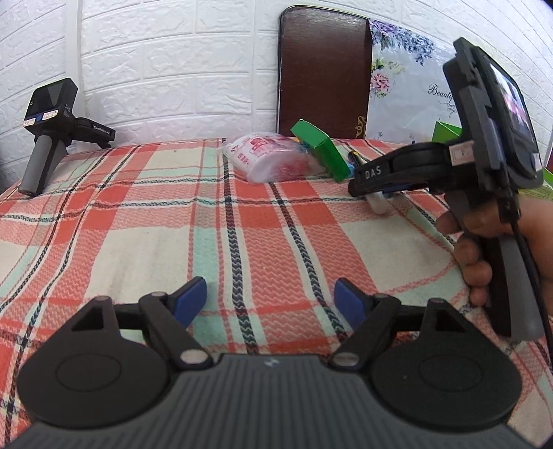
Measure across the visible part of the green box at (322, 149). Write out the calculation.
Actual size ≈ 2.4 cm
Opposite edges: (314, 157), (332, 141)
Size in the image = √((332 - 314)² + (157 - 141)²) = 24 px
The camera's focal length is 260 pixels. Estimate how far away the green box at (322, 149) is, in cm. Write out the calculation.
Depth = focal length · actual size / size in the image = 260 · 2.4 / 24 = 26.0 cm
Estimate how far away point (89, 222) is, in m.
0.199
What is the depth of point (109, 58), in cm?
32.2
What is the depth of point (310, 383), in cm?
5.1
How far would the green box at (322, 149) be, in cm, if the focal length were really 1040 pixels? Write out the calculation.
Depth = focal length · actual size / size in the image = 1040 · 2.4 / 24 = 104.0 cm
